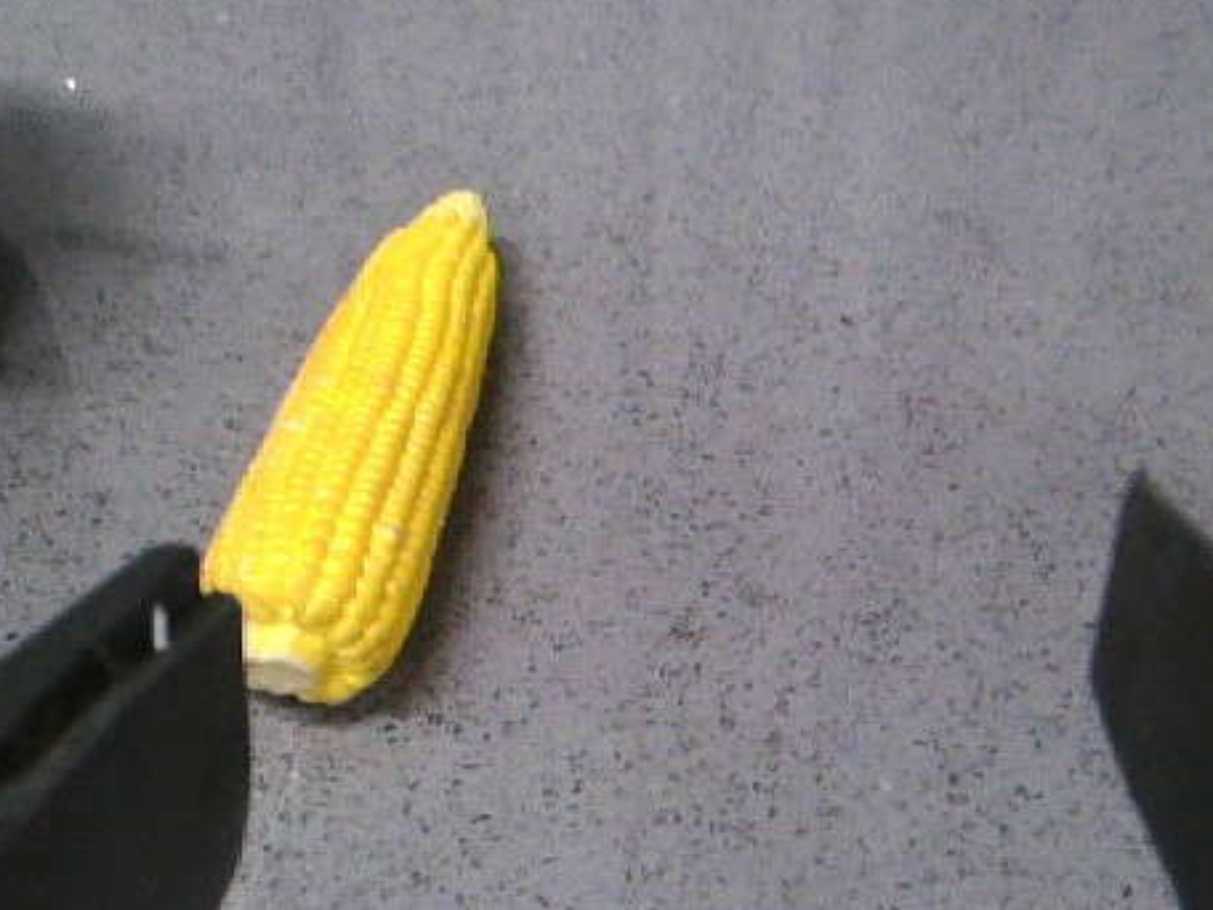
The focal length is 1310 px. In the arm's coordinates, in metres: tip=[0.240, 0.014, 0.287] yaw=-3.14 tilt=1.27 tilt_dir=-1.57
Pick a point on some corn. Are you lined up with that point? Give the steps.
Corn: at (323, 541)
Where the gripper would land if lowered vertically: below the picture
Error right in the picture ≈ -0.077 m
Error up in the picture ≈ 0.125 m
Picture right, in the arm's axes = (cos(yaw), sin(yaw)) = (cos(-3.14), sin(-3.14)) = (-1.000, -0.002)
Picture up, in the arm's axes = (-sin(yaw), cos(yaw)) = (0.002, -1.000)
Move = error right × picture right + error up × picture up = -0.077 × (-1.000, -0.002) + 0.125 × (0.002, -1.000) = (0.077, -0.125) m
Goal = tip + move = (0.240, 0.014) + (0.077, -0.125) = (0.317, -0.111) m
Length of the move = √(0.077² + (-0.125)²) = 0.147 m
Lined up (within 0.02 m)? 0.147 ≥ 0.02, so no
